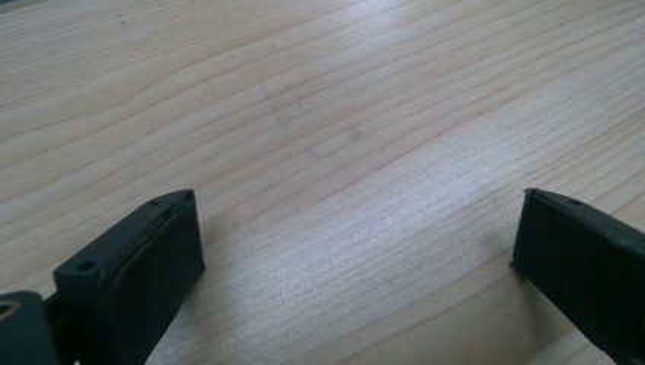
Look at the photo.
Question: Which is the far one, the point at (213, 342) or the point at (434, 130)?
Answer: the point at (434, 130)

Question: Which is the far one, the point at (181, 82) or the point at (376, 314)?
Answer: the point at (181, 82)

Question: How much distance separates the camera from the point at (174, 196)?
Answer: approximately 7.9 cm

Question: What's the distance to the point at (224, 332) from the camera position?
Answer: approximately 9.1 cm

